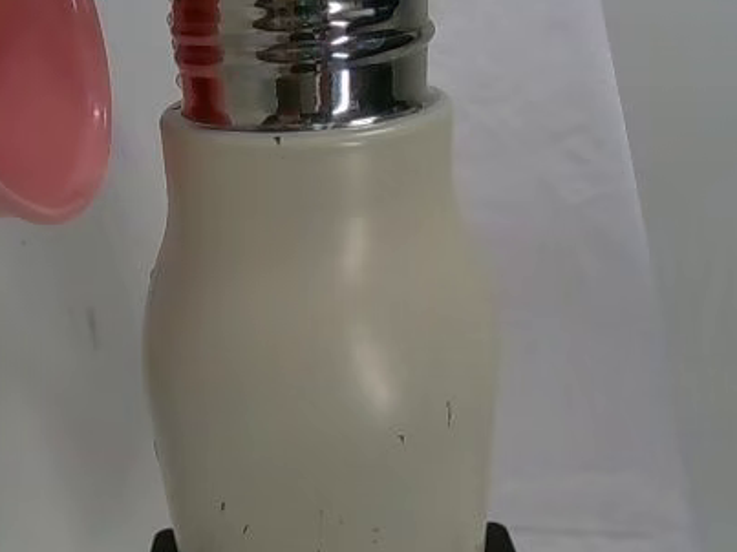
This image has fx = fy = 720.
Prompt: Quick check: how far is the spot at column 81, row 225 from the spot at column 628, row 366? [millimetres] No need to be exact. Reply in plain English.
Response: In the real scene, the spot at column 81, row 225 and the spot at column 628, row 366 are separated by 368 mm, point to point.

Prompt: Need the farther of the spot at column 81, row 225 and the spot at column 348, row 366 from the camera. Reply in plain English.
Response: Between the spot at column 348, row 366 and the spot at column 81, row 225, the one that lies farther from the camera is the spot at column 81, row 225.

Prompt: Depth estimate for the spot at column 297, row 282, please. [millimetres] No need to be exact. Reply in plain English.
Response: Along the camera's viewing axis, the spot at column 297, row 282 is 113 mm out.

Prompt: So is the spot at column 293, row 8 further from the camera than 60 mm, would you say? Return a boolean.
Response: true

